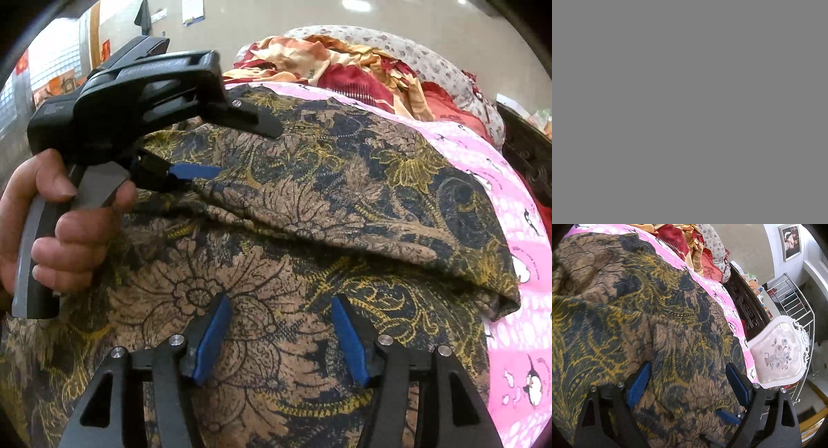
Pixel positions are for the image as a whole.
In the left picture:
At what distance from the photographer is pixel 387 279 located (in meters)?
0.120

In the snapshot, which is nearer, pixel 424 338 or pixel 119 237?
pixel 424 338

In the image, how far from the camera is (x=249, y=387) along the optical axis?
0.088m

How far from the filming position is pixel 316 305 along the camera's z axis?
11.5cm

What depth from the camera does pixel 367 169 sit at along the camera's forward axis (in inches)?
6.78

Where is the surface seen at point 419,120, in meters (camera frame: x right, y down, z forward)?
(0.497, -0.425, 0.526)

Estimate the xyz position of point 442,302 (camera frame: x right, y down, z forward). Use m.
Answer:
(0.110, 0.040, 0.105)

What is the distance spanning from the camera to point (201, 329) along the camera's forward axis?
0.082 meters

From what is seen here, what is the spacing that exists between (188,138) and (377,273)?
0.259 meters

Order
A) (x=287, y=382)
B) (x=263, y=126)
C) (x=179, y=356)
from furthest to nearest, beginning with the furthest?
(x=263, y=126) > (x=287, y=382) > (x=179, y=356)

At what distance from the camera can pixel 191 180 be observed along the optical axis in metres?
0.168

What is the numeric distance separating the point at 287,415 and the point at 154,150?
30.1 cm

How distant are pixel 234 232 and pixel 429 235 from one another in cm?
14.2

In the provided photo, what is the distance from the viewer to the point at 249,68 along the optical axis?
450mm

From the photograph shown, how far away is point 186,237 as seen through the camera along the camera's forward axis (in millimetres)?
145

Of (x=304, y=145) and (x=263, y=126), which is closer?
(x=263, y=126)

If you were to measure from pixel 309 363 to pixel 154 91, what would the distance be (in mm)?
164
